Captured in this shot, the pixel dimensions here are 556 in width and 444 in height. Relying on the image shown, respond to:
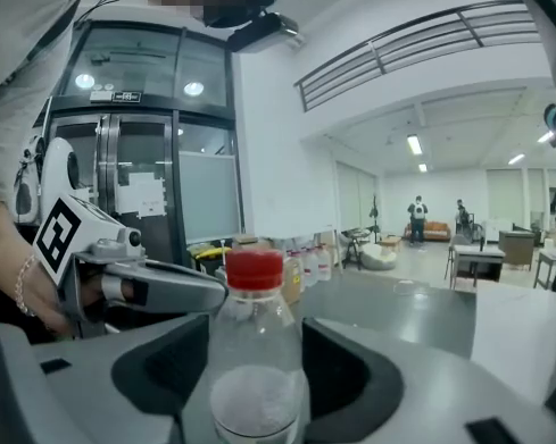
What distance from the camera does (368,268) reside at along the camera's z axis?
11.610 ft

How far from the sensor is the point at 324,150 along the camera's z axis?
373.8 centimetres

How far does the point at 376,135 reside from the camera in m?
3.50

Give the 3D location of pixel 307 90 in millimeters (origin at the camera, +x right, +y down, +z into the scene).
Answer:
(642, -2639, 2999)

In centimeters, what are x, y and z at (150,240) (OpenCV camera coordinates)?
(-158.0, 20.8, 177.5)

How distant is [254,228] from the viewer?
2.47 meters

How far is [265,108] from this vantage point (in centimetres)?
264.7

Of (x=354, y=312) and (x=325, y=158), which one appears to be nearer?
(x=354, y=312)

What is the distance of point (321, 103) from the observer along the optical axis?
270.4 centimetres

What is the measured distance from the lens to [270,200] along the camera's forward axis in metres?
2.66

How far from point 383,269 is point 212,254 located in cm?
344.6

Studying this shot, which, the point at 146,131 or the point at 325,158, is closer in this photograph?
the point at 146,131

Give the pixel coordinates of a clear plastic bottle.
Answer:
(255, 386)

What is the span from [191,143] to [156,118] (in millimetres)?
609

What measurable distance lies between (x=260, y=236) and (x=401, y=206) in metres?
6.51

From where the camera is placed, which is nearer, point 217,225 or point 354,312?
point 354,312

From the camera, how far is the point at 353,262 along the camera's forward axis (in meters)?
4.02

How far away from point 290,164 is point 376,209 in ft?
11.83
